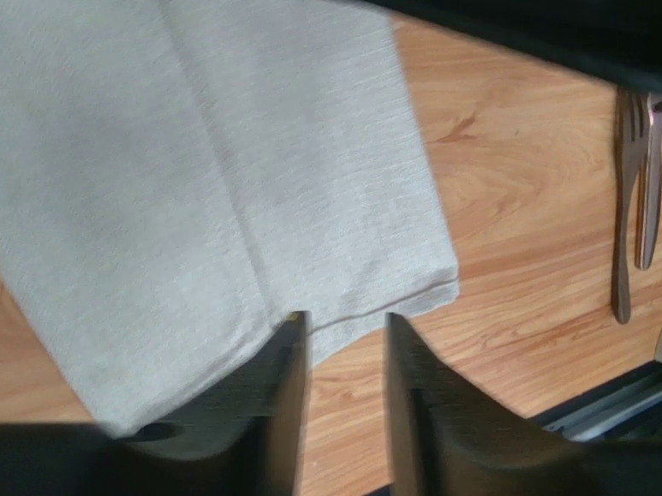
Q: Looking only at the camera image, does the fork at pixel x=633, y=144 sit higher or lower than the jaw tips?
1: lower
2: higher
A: 2
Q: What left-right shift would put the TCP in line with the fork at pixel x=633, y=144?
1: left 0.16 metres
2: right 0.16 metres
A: 2
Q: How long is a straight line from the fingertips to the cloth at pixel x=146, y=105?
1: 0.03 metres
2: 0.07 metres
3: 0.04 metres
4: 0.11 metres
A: 4
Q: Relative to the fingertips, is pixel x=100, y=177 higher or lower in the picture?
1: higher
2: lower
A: 1
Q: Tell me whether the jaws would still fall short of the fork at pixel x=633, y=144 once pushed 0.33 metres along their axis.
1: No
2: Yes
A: 1
